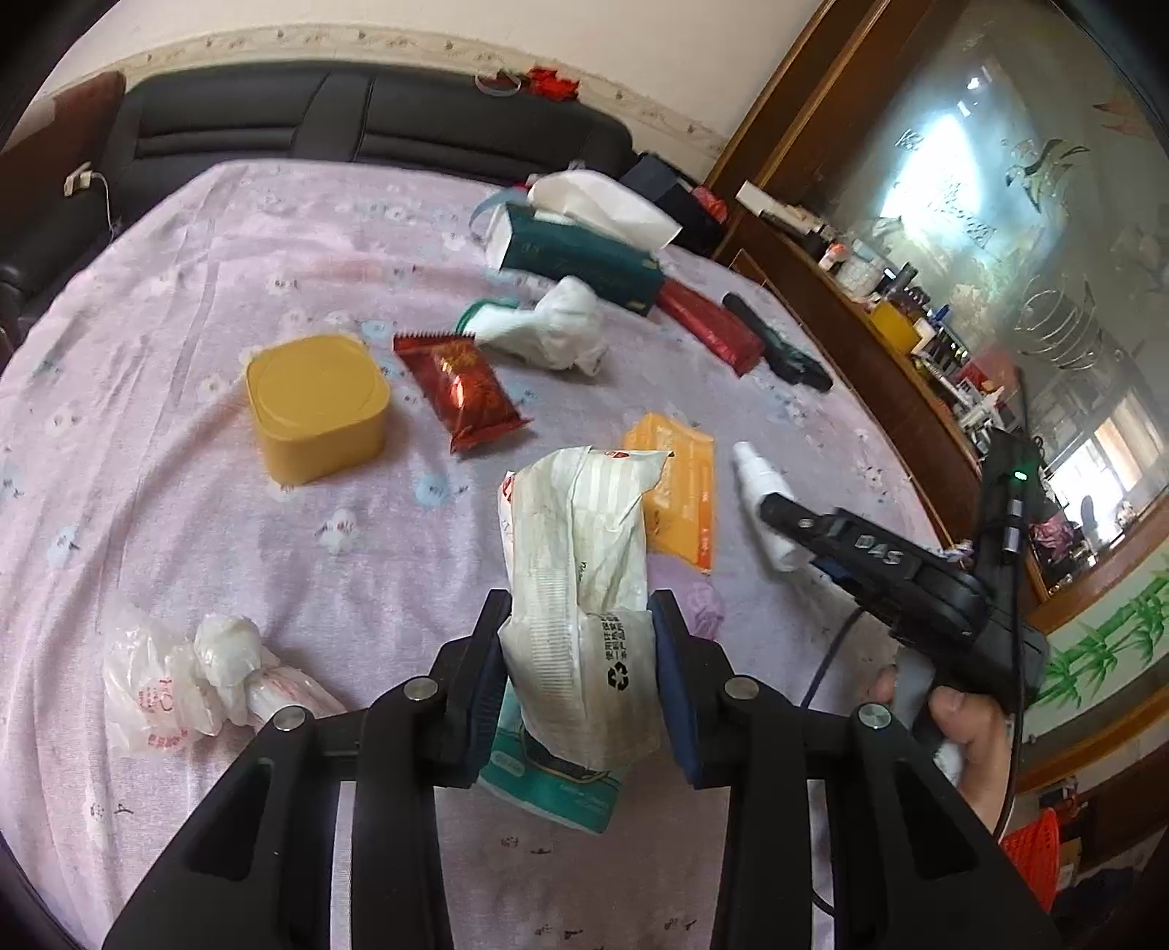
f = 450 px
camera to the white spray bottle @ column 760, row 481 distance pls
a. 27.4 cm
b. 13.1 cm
a
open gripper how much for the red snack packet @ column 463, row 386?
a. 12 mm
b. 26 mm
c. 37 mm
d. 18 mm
c
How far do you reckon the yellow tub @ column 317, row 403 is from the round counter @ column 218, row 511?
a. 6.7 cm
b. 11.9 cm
a
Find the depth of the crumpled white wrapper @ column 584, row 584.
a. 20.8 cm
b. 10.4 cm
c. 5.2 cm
b
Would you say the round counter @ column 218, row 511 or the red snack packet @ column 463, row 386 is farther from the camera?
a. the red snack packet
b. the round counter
a
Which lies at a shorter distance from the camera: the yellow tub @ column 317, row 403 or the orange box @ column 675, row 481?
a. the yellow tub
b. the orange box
a
